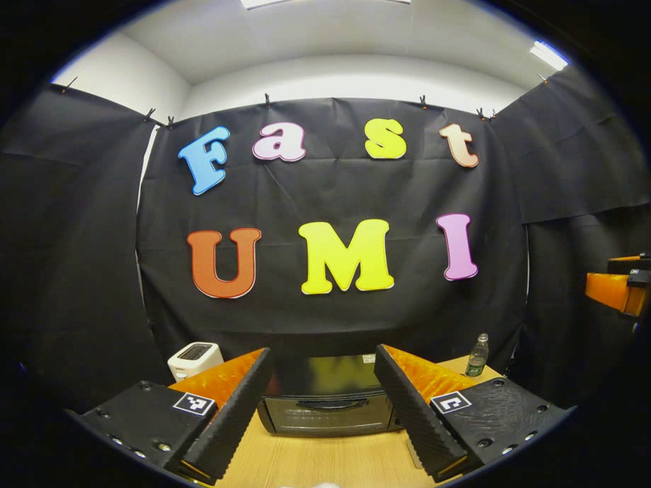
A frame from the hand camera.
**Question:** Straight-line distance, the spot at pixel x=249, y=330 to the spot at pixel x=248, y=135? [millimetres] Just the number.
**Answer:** 856

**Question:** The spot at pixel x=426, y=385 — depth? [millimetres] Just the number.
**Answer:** 80

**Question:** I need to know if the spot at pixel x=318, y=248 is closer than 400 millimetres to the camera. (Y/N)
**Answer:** N

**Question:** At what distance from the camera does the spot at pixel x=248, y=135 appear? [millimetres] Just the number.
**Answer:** 796

